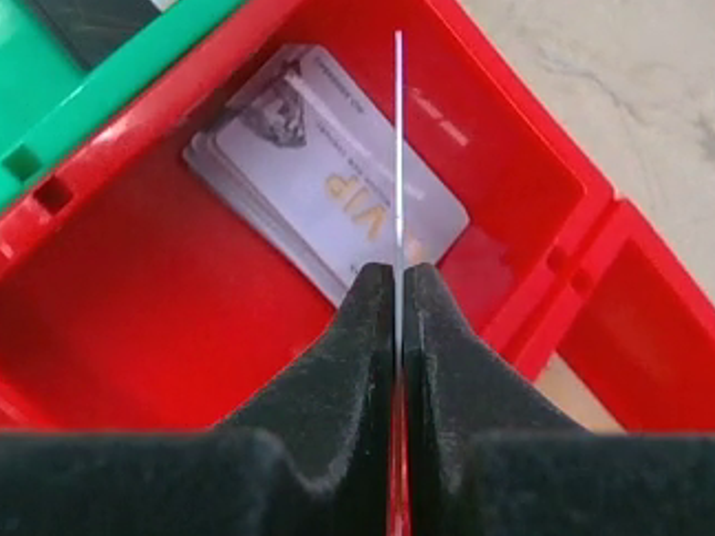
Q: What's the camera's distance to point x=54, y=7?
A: 272 mm
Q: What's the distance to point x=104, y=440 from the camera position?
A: 36 mm
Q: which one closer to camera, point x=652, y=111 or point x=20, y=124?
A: point x=20, y=124
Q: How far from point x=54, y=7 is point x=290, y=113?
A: 82 mm
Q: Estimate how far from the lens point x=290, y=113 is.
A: 292 mm
